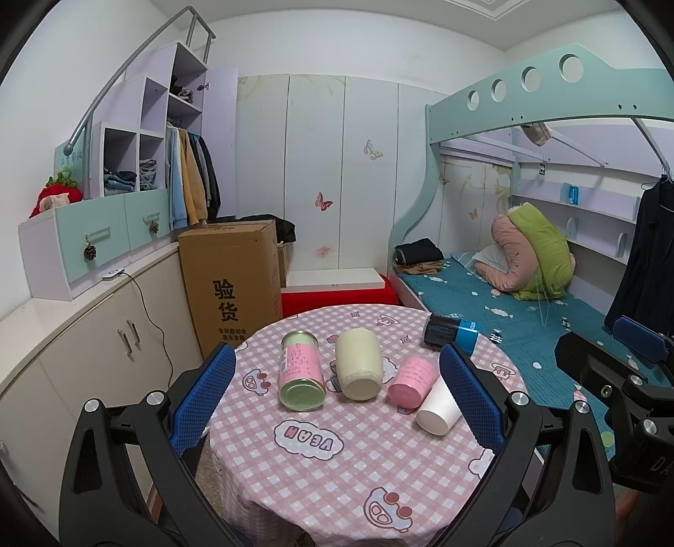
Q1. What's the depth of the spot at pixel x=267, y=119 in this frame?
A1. Its depth is about 60.4 inches.

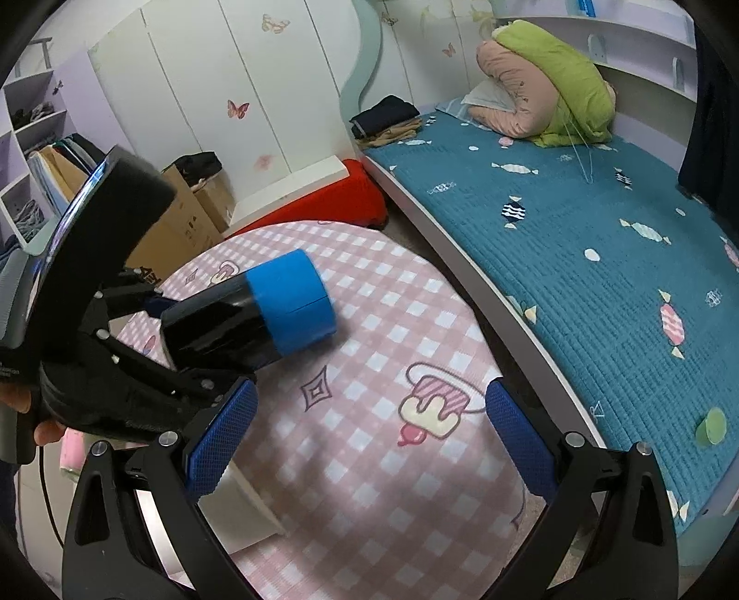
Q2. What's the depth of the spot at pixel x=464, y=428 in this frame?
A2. Its depth is about 5.5 inches.

